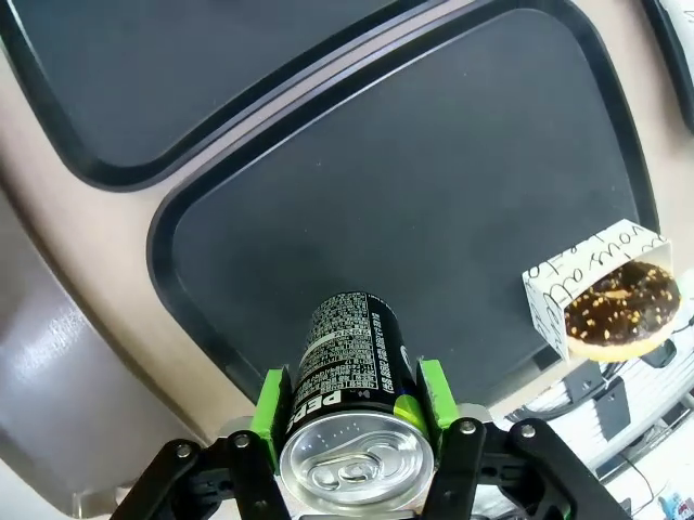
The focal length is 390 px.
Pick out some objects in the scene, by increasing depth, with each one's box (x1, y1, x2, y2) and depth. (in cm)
chocolate donut: [565, 261, 681, 361]; 19.0 cm
black tray: [0, 0, 426, 191]; 19.4 cm
black tray: [149, 0, 658, 404]; 22.5 cm
white paper box: [523, 220, 672, 361]; 23.5 cm
metal sink: [0, 191, 197, 518]; 28.1 cm

